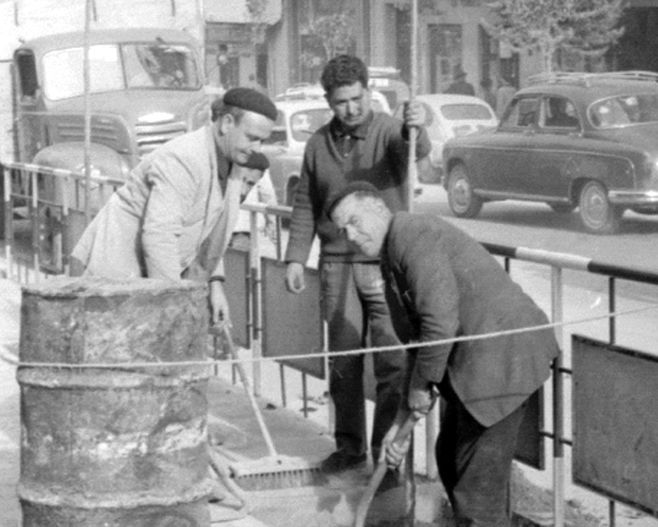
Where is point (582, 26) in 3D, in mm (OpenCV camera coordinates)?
(2264, -2112, 14530)

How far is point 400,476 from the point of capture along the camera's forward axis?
617cm

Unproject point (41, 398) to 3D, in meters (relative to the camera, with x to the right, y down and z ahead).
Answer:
(-0.82, 0.39, 4.65)

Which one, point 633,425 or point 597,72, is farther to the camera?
point 597,72

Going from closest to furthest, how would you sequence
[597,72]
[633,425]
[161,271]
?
[633,425] → [161,271] → [597,72]

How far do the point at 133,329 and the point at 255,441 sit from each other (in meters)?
2.60

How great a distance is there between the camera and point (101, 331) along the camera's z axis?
15.2 feet

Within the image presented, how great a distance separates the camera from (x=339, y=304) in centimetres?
621

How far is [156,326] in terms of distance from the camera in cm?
466

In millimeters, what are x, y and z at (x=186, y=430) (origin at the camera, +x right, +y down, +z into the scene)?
(-412, 485, 4730)

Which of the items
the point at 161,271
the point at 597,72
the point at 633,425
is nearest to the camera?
the point at 633,425

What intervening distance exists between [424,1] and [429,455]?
7.09 metres

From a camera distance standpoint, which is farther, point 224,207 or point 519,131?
point 519,131

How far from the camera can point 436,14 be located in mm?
13978

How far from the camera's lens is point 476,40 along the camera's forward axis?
15.1 meters

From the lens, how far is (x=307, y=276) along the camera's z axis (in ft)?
23.8

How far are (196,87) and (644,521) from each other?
11752mm

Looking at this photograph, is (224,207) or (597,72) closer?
(224,207)

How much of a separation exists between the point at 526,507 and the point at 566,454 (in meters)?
0.41

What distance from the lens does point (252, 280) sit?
7912mm

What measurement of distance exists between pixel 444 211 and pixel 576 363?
14147 mm

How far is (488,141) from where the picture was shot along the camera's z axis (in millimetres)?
18064

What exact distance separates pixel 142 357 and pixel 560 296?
143 centimetres
